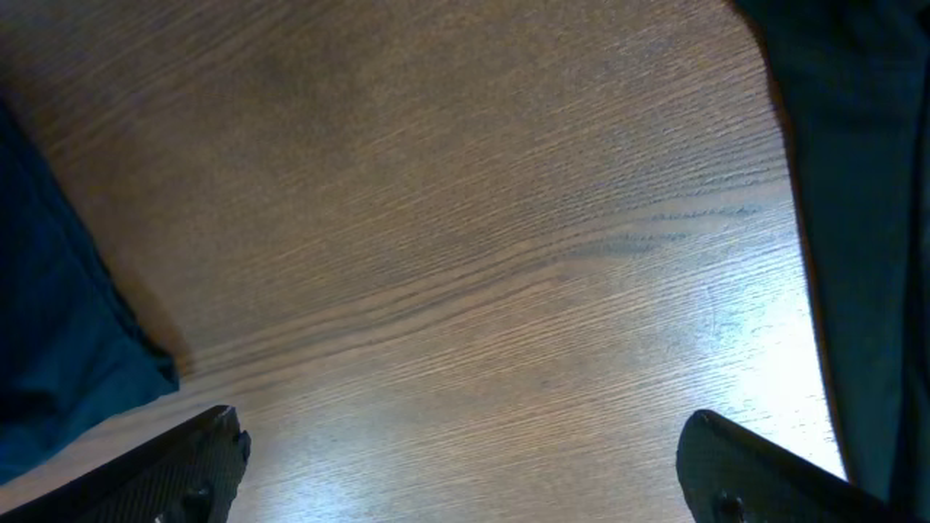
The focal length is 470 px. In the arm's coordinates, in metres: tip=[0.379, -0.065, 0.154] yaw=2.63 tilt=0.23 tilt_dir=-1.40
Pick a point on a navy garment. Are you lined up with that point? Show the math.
Navy garment: at (85, 369)
Where the gripper would land: (507, 250)
Gap right in the picture: about -0.276 m
Gap up in the picture: about -0.092 m
Picture right, in the arm's axes = (cos(yaw), sin(yaw)) = (cos(2.63), sin(2.63)) = (-0.872, 0.490)
Picture up, in the arm's axes = (-sin(yaw), cos(yaw)) = (-0.490, -0.872)
Move = gap right * picture right + gap up * picture up = -0.276 * (-0.872, 0.490) + (-0.092) * (-0.490, -0.872) = (0.286, -0.055) m
Target = tip + move = (0.379, -0.065) + (0.286, -0.055) = (0.665, -0.120) m
Length of the move = sqrt(0.286^2 + (-0.055)^2) = 0.291 m
Lined up (within 0.02 m)? 0.291 >= 0.02, so no
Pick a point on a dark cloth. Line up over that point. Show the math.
Dark cloth: at (847, 45)
Where the gripper would land: (507, 250)
Gap right in the picture: about 0.140 m
Gap up in the picture: about 0.097 m
Picture right, in the arm's axes = (cos(yaw), sin(yaw)) = (cos(2.63), sin(2.63)) = (-0.872, 0.490)
Picture up, in the arm's axes = (-sin(yaw), cos(yaw)) = (-0.490, -0.872)
Move = gap right * picture right + gap up * picture up = 0.140 * (-0.872, 0.490) + 0.097 * (-0.490, -0.872) = (-0.170, -0.016) m
Target = tip + move = (0.379, -0.065) + (-0.170, -0.016) = (0.209, -0.081) m
Length of the move = sqrt((-0.170)^2 + (-0.016)^2) = 0.171 m
Lined up before moving (within 0.02 m)? 0.171 >= 0.02, so no
